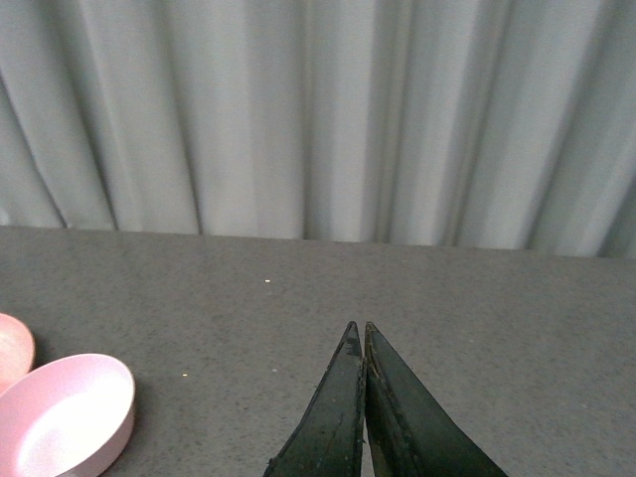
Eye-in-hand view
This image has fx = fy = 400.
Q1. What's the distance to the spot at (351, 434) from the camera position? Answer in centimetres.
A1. about 6.5 centimetres

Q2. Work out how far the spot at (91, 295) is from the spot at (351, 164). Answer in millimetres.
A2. about 411 millimetres

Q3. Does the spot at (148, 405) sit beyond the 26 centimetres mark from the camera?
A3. yes

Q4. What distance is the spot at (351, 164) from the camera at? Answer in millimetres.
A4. about 598 millimetres

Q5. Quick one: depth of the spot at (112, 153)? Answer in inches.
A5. about 23.6 inches

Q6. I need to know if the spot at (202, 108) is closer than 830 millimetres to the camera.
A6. yes

